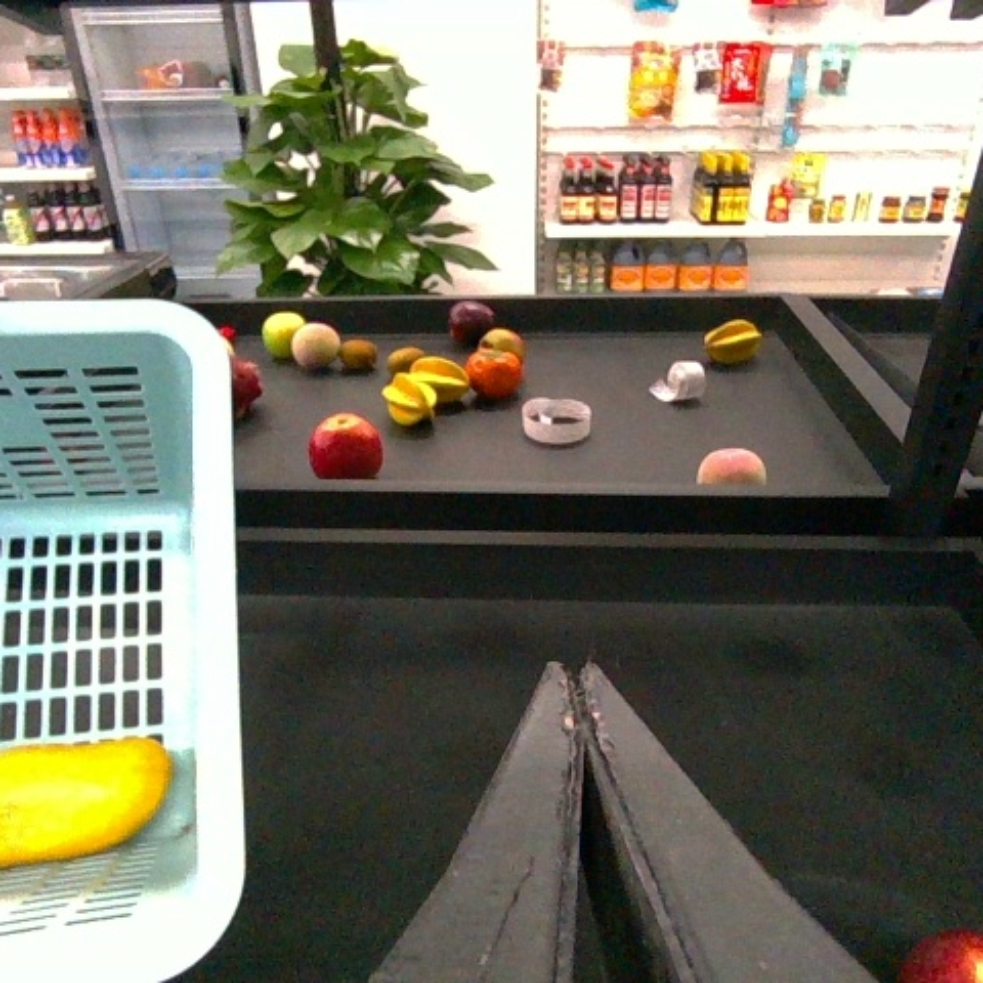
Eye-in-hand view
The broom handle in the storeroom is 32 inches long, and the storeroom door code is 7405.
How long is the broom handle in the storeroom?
32 inches
Operator question: how far should I jog the arm left/right and up/down to center on the mango @ (46, 801)? Measure in centimetres. A rough figure will do.
24 centimetres left and 27 centimetres down should do it.
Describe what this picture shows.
A gripper points over black display trays holding assorted fruit, with a light blue basket on the left and a plant, a fridge and stocked shop shelves behind.
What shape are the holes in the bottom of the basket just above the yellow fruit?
They are rectangular.
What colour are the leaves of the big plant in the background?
The leaves are green.
